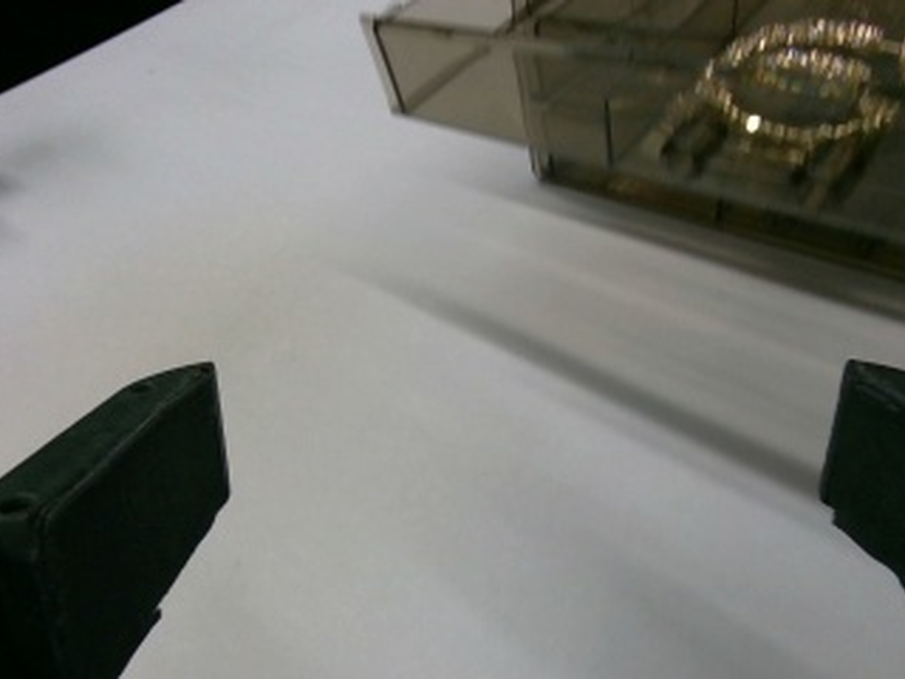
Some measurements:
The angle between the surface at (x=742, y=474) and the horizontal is 0°.
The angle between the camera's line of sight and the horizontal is 46°.
